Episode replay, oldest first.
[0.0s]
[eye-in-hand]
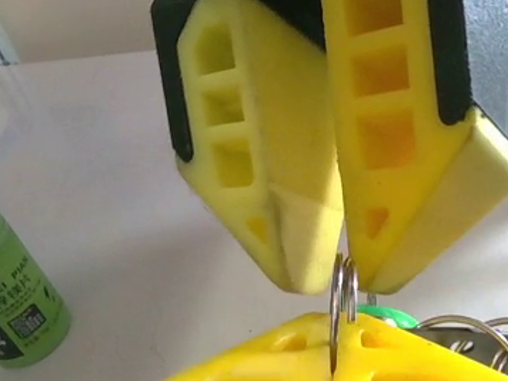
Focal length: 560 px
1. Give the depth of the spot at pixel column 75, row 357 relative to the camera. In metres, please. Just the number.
0.366
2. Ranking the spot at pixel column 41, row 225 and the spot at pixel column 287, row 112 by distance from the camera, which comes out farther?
spot at pixel column 41, row 225
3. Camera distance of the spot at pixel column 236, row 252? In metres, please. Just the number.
0.398
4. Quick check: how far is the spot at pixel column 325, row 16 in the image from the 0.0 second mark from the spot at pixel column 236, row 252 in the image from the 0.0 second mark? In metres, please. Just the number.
0.313
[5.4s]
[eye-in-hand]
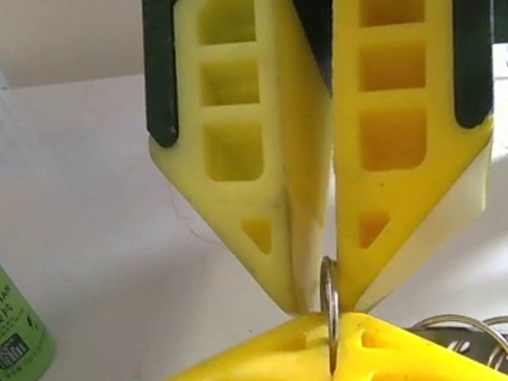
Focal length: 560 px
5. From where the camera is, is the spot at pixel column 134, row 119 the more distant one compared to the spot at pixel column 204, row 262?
Yes.
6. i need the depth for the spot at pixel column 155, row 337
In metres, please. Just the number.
0.373
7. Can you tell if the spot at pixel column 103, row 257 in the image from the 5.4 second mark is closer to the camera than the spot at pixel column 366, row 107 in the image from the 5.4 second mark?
No.
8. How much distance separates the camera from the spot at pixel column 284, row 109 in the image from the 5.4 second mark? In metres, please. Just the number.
0.096
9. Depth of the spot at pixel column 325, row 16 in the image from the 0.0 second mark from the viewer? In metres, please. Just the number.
0.095
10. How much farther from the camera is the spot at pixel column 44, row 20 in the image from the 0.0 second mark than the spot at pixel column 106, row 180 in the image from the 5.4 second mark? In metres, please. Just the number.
0.280
